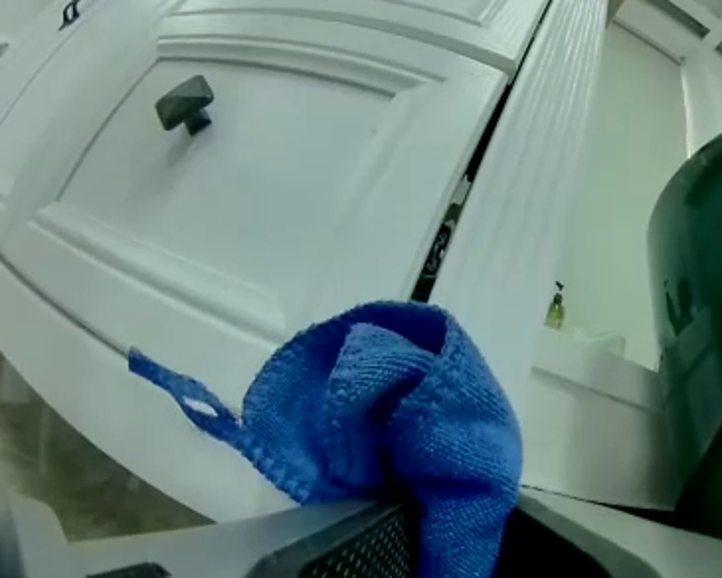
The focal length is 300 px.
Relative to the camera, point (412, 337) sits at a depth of 9.9 cm.
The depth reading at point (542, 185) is 12.3 cm.
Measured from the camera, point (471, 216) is 12.3 cm away.
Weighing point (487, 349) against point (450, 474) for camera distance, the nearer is point (450, 474).
